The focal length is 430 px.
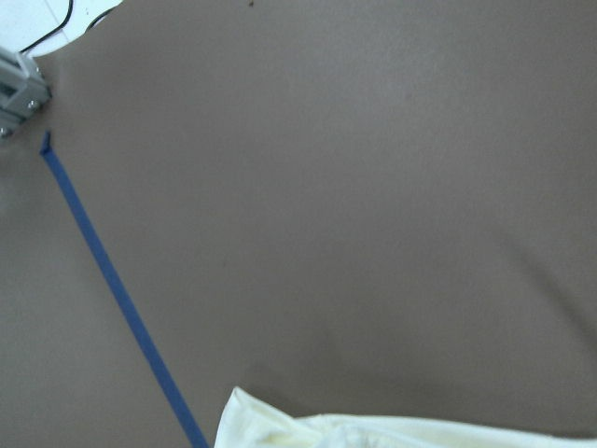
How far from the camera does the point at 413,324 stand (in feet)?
0.773

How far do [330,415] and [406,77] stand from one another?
199 mm

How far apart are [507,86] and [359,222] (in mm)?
110

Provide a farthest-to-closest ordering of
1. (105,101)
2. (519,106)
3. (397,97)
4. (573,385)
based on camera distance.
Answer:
1. (105,101)
2. (397,97)
3. (519,106)
4. (573,385)

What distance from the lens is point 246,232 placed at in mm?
271

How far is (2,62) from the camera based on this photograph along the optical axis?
28.7 cm

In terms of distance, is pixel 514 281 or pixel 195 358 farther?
pixel 195 358

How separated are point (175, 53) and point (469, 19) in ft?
0.634

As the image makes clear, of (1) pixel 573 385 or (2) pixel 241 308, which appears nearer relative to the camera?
(1) pixel 573 385

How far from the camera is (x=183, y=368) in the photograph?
0.891 ft

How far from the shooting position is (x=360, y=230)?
251mm

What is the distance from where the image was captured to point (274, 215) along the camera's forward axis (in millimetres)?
267

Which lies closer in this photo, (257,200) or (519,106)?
(519,106)

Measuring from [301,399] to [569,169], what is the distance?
0.627 ft

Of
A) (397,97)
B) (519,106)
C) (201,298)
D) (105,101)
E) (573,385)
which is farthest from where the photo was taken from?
(105,101)

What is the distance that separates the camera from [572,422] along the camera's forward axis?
207 mm

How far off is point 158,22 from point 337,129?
0.161 metres

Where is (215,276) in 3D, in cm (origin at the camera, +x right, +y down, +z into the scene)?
(-5.4, 3.4, 27.4)

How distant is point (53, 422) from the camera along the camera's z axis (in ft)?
0.964

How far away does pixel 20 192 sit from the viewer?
12.93 inches

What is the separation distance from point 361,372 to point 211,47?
23.2 centimetres

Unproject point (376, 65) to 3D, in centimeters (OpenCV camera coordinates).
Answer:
(4.6, -9.5, 26.0)

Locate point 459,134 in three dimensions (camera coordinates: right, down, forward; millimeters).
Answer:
(89, -49, 241)
